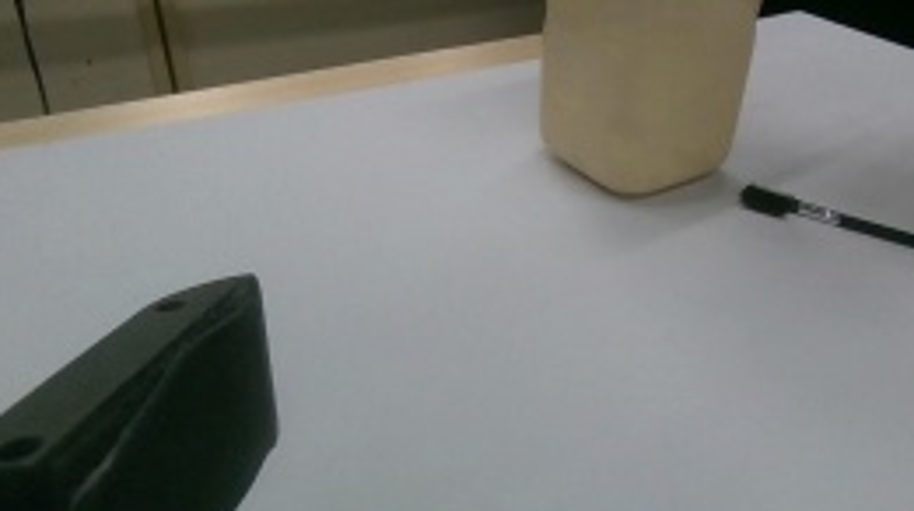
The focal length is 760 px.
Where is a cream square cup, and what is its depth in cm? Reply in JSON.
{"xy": [649, 22], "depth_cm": 32.1}
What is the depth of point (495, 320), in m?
0.288
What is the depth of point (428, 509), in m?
0.213
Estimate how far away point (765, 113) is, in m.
0.478
